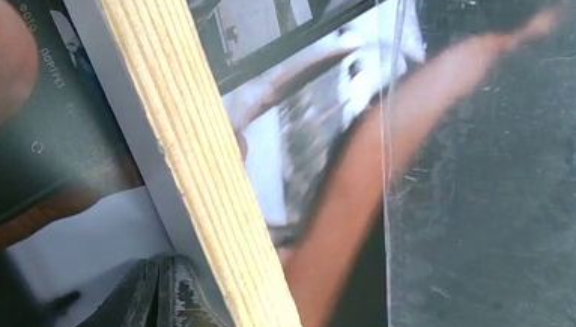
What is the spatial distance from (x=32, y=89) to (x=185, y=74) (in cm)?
3.1

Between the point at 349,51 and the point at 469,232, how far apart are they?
0.264 feet

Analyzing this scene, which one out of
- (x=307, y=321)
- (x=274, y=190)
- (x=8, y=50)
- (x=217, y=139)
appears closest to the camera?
(x=8, y=50)

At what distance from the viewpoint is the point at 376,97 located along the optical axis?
0.569 feet

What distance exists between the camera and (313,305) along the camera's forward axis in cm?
18.3

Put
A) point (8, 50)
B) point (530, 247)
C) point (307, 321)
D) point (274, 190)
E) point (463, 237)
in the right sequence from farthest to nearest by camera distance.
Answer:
point (530, 247) > point (463, 237) > point (307, 321) > point (274, 190) > point (8, 50)

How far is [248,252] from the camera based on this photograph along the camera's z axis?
0.493 ft

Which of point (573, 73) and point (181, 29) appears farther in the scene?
point (573, 73)

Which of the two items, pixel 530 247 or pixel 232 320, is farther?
pixel 530 247

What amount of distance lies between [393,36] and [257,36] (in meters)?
0.041

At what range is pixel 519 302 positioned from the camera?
239 mm

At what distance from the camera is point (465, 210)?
0.208 metres

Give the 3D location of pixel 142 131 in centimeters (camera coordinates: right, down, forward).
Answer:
(-3.0, -0.7, 13.1)

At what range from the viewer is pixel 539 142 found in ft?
0.716

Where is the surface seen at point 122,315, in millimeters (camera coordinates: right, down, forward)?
(-27, 25, 102)

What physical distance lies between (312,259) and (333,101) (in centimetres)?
4.3

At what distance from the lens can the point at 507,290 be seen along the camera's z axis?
0.765 feet

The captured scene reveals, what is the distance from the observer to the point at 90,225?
0.137 m

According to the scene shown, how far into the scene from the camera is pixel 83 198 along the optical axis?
0.442ft

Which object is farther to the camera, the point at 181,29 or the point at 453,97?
the point at 453,97

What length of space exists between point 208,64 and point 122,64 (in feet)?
0.081

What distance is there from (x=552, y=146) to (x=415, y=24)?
3.06 inches

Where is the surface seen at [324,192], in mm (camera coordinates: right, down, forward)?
(9, 7, 173)
